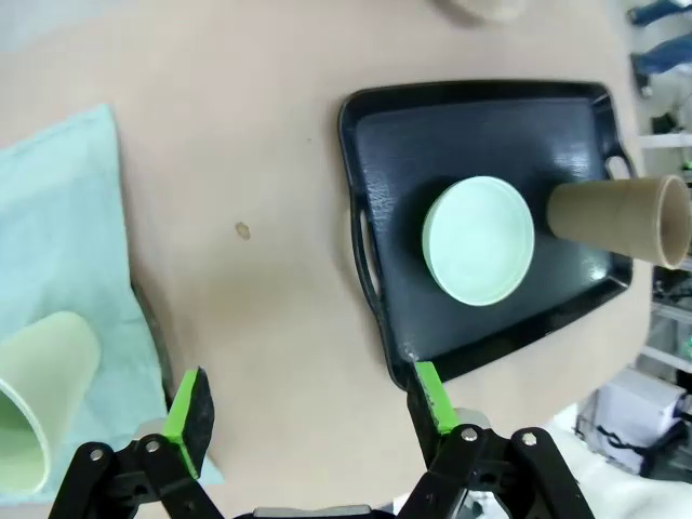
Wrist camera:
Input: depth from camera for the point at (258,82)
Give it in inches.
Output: 12.4 inches.
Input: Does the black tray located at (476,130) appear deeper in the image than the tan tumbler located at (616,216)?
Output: Yes.
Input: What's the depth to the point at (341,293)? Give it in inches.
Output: 14.3 inches.
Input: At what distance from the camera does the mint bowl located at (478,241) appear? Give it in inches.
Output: 13.3 inches.
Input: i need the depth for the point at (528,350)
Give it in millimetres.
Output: 442 millimetres.
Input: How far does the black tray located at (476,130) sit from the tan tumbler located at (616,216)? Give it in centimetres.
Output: 16.9 centimetres.
